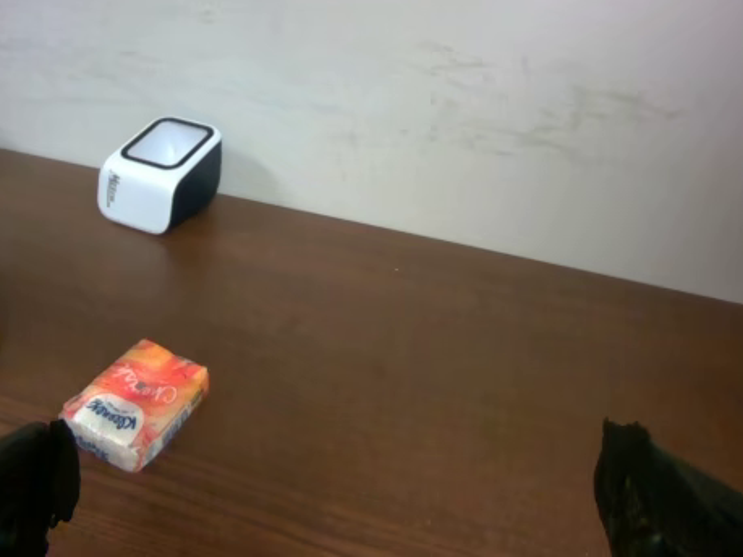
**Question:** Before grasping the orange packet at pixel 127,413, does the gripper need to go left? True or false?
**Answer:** true

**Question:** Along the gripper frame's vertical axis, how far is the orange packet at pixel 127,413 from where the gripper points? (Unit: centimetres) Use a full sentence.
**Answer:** In the gripper frame, the vertical correction needed to align with the orange packet at pixel 127,413 is 12.6 centimetres down.

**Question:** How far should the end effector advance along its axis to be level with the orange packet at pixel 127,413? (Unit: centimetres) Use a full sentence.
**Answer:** The forward offset of the orange packet at pixel 127,413 from the gripper's fingertips along the gripper's axis is 15.8 centimetres.

